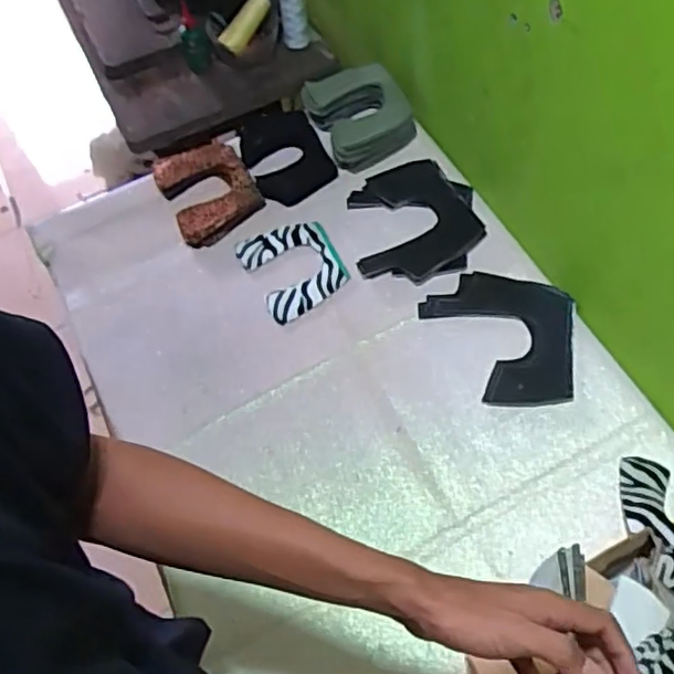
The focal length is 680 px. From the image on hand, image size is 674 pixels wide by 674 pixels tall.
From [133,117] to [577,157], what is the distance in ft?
2.33

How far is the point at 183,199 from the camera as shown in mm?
1002

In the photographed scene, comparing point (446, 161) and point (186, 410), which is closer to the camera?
point (186, 410)

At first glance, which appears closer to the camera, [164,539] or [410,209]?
[164,539]

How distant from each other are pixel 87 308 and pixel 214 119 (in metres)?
0.38

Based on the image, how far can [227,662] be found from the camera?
0.71 meters

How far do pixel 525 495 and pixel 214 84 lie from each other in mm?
838

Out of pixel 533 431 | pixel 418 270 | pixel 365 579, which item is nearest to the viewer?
pixel 365 579

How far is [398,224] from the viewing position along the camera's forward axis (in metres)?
0.97

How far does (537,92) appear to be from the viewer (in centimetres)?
81.1

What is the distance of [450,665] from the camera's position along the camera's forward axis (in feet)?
2.27

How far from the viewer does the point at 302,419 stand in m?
0.84

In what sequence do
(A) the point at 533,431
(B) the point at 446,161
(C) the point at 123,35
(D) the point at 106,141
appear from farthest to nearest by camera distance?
1. (D) the point at 106,141
2. (C) the point at 123,35
3. (B) the point at 446,161
4. (A) the point at 533,431

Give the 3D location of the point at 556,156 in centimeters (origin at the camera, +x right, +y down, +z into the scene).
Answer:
(27.5, -22.6, 85.6)

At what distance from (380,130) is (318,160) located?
102 mm

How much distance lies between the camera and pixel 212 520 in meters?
0.46

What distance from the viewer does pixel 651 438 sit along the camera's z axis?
807mm

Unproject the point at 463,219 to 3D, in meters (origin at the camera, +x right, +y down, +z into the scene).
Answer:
(0.178, -0.166, 0.961)

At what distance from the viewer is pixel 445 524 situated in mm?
771

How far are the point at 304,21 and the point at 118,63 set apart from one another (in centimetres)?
32.8

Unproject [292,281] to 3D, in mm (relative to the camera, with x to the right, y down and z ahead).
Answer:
(-61, -76, 936)

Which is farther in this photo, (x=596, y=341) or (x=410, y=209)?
(x=410, y=209)

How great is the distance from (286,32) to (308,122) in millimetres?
199
